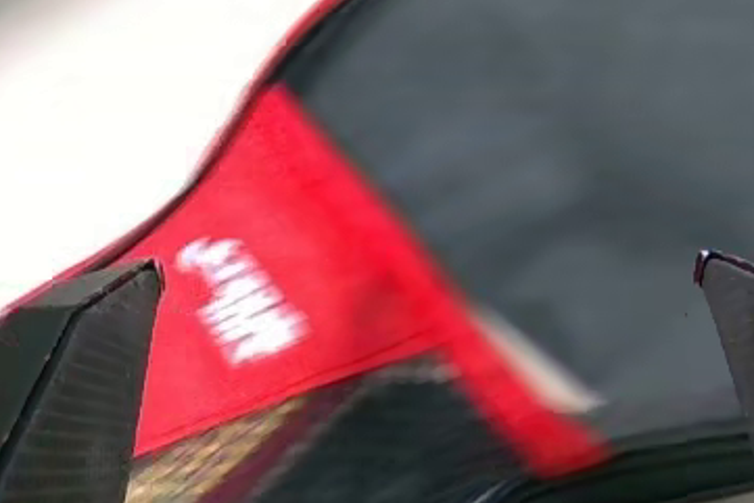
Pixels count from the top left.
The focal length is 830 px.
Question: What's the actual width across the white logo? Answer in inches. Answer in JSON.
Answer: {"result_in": 0.7}

